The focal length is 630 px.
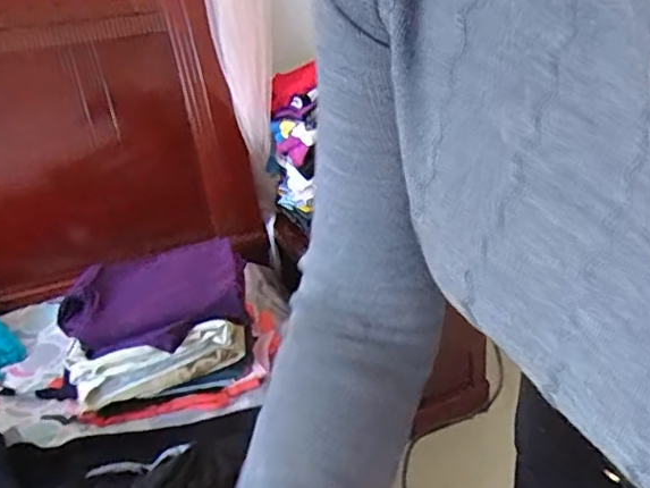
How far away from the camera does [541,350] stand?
10.23 inches

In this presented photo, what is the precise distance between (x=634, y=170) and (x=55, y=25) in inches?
45.50

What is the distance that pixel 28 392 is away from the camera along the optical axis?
1098 mm

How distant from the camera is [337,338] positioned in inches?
13.83

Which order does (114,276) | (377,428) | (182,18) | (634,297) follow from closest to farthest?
(634,297) → (377,428) → (114,276) → (182,18)

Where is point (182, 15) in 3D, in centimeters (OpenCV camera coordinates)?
(-26.1, -42.0, 118.4)

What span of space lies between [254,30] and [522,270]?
3.031ft

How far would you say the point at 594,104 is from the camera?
0.21 m

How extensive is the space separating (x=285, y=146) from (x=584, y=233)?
1037mm

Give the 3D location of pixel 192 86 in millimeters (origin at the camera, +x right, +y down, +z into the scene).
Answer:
(-247, -293, 1202)

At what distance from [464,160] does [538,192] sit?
0.04 meters

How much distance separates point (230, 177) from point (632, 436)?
1.10 m

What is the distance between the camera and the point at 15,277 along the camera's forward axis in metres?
1.64

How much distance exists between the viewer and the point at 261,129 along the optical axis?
1.26 m

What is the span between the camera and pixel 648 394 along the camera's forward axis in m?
0.21

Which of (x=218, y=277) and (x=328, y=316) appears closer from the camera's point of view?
(x=328, y=316)

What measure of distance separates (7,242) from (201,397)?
82.0 centimetres

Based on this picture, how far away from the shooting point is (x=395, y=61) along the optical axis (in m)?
0.27

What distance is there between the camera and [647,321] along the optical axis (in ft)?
0.68

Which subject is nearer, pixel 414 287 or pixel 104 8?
pixel 414 287

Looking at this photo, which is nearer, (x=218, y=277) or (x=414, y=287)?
(x=414, y=287)

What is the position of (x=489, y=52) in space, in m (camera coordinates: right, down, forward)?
(0.062, -0.073, 0.237)

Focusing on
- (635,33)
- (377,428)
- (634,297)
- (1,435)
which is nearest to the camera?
(635,33)
